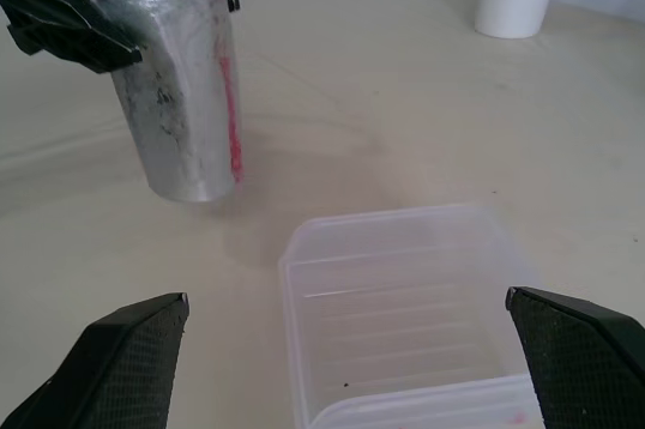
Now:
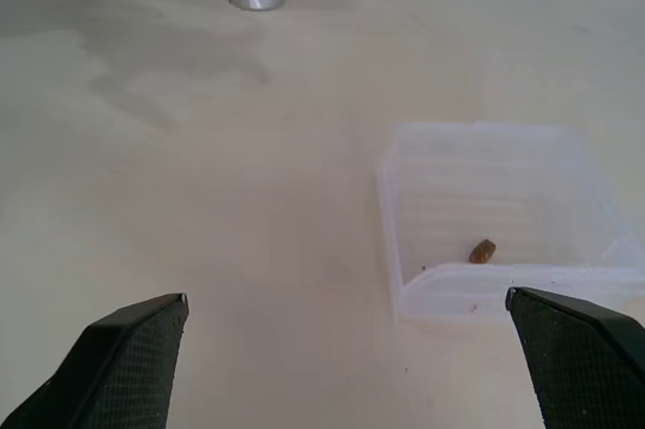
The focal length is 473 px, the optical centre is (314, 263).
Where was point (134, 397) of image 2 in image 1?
on the gripper
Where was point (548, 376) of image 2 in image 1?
on the gripper
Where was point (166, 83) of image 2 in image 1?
[65, 202]
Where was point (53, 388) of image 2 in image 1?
on the gripper
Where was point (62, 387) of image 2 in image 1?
on the gripper
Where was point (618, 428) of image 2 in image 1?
on the gripper
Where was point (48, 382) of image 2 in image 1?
on the gripper
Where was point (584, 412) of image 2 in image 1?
on the gripper
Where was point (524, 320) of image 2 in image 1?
on the gripper
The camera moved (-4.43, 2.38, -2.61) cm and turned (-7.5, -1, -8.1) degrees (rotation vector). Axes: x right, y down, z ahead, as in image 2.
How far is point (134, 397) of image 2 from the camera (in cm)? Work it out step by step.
In image 1: it moves with the camera, so can't triangulate
Estimated depth ≈ 7.4 cm
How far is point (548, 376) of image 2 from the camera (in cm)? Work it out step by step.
In image 1: it moves with the camera, so can't triangulate
Estimated depth ≈ 8.7 cm
